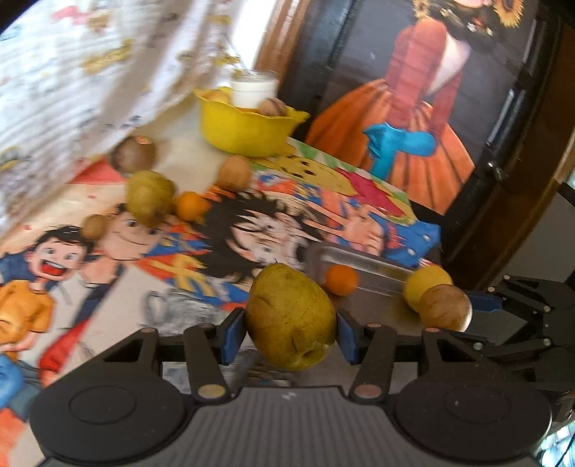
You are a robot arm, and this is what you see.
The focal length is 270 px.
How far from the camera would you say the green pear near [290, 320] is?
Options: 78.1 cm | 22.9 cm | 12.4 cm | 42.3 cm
12.4 cm
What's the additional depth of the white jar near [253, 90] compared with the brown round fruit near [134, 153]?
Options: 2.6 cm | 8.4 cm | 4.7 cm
8.4 cm
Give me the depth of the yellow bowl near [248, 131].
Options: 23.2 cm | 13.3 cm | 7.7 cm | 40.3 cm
40.3 cm
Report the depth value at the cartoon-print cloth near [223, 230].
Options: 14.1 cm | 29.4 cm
29.4 cm
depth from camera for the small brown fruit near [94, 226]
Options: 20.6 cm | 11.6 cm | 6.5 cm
20.6 cm
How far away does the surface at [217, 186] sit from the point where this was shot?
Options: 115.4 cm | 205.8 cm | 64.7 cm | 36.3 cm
36.3 cm
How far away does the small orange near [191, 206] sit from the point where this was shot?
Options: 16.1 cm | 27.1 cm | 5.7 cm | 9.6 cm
27.1 cm
